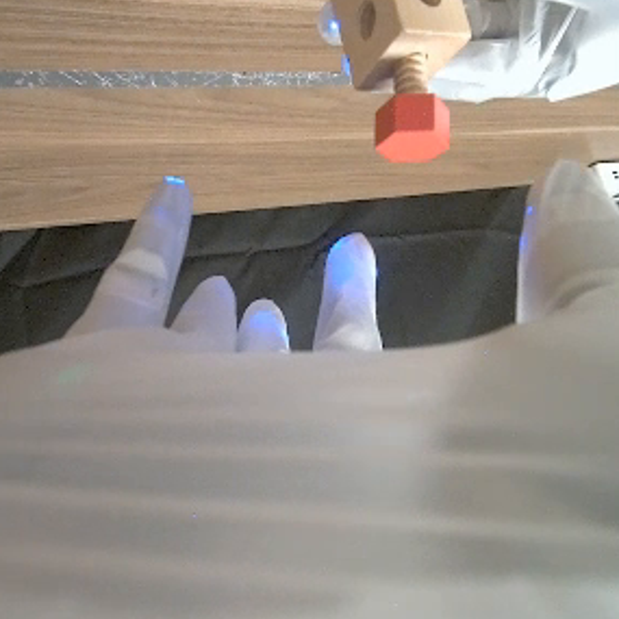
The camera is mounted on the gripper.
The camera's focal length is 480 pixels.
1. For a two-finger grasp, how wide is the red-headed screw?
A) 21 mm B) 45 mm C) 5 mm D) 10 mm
A)
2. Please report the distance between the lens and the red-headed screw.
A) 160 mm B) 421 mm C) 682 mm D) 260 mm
A)
